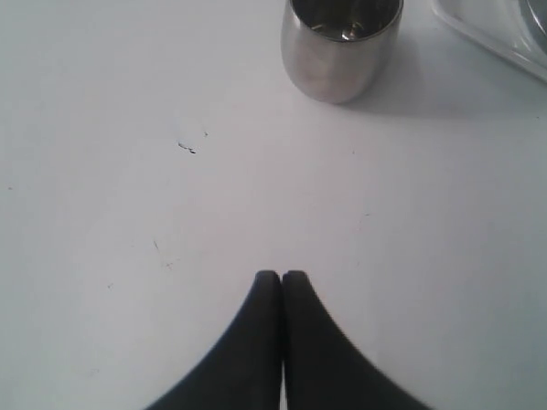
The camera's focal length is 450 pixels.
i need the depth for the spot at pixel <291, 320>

3.6 inches or so.

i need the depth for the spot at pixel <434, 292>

10.7 inches or so.

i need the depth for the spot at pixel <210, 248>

11.0 inches or so.

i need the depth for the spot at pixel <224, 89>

12.6 inches or so.

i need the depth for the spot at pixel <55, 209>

11.3 inches or so.

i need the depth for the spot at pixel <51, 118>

12.2 inches or so.

